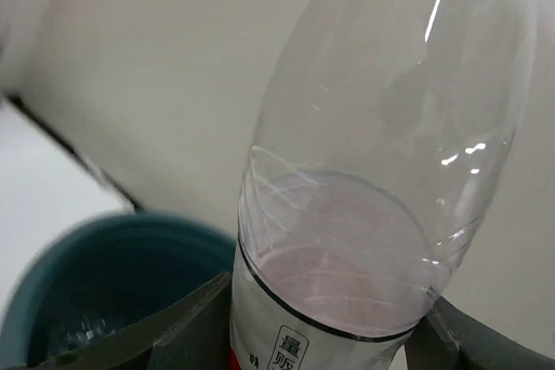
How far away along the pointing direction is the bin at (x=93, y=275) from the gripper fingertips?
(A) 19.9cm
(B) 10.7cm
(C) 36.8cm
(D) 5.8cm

B

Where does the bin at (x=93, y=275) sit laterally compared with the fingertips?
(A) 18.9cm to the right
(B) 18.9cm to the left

B

